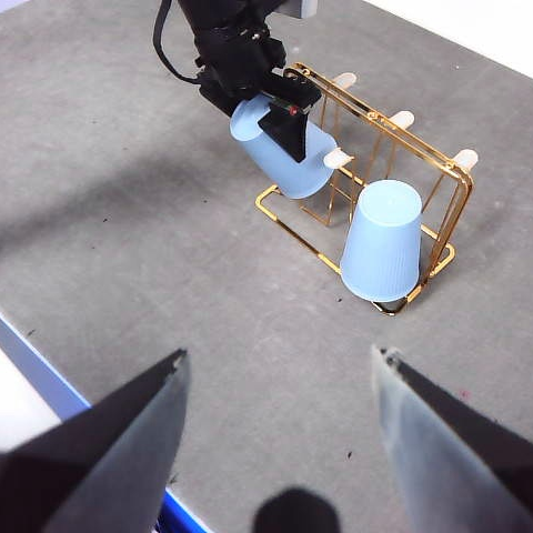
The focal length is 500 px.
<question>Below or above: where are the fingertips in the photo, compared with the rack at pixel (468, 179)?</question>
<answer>below</answer>
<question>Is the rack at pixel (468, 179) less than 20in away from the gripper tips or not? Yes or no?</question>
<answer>yes</answer>
